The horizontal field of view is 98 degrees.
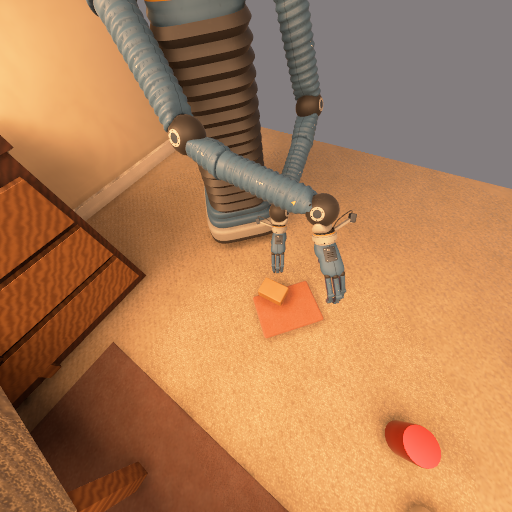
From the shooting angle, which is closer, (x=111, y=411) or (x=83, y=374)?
(x=111, y=411)

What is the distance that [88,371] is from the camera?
3.466 ft

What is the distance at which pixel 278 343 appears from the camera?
1.041 meters

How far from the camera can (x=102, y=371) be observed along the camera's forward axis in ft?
3.444

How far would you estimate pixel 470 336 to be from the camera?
972mm

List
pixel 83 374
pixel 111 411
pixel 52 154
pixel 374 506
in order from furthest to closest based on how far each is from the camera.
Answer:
pixel 52 154, pixel 83 374, pixel 111 411, pixel 374 506

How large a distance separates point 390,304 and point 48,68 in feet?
7.067

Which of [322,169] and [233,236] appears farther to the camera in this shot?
[322,169]

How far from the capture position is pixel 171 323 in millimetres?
1148

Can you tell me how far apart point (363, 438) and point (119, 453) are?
3.105 ft

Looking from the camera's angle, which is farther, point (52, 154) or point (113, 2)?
point (52, 154)

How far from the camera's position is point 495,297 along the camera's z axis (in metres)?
1.048

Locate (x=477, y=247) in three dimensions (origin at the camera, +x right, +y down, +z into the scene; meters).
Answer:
(1.188, -0.046, 1.193)

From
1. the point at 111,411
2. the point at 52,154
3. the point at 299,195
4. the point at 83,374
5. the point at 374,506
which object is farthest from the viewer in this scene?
the point at 52,154

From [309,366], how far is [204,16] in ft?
4.278

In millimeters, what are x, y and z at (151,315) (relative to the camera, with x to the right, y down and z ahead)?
(-556, 316, 1183)

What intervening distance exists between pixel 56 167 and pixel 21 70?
18.56 inches

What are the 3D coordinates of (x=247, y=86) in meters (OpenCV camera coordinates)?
(-0.030, -0.589, 0.773)

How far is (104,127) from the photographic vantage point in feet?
4.950

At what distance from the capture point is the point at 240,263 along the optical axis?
1.297 m

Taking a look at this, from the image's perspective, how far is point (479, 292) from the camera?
106.8 cm

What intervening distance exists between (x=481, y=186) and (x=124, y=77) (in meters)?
2.428

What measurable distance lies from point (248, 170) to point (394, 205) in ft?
3.948
